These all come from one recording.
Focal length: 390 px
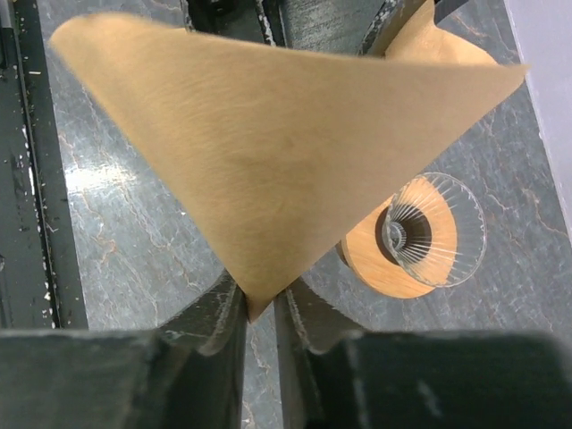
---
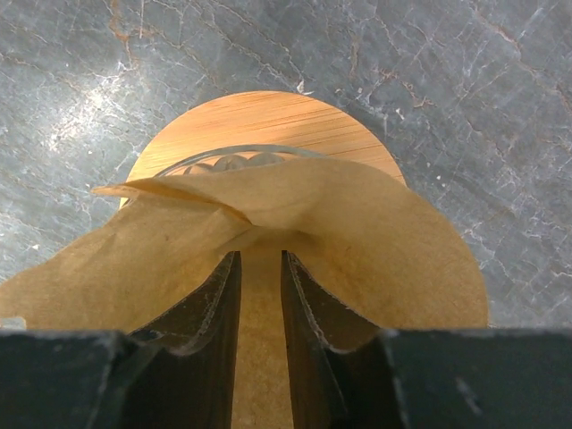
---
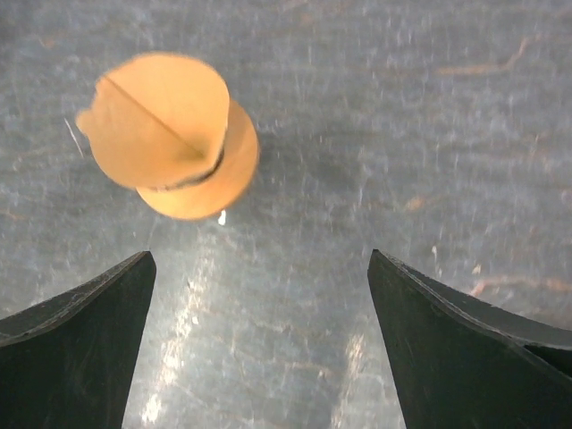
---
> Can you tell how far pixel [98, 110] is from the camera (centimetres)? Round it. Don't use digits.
Twenty-seven centimetres
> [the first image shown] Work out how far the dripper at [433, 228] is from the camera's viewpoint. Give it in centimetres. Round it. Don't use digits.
Thirty-eight centimetres
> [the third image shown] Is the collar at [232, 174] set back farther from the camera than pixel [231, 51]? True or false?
False
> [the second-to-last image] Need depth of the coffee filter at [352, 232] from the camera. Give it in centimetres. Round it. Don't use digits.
Fifteen centimetres
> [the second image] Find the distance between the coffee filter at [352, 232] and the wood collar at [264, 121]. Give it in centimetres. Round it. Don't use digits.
Five centimetres
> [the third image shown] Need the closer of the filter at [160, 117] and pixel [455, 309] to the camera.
Pixel [455, 309]
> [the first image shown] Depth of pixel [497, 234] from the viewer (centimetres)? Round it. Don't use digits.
Fifty-nine centimetres
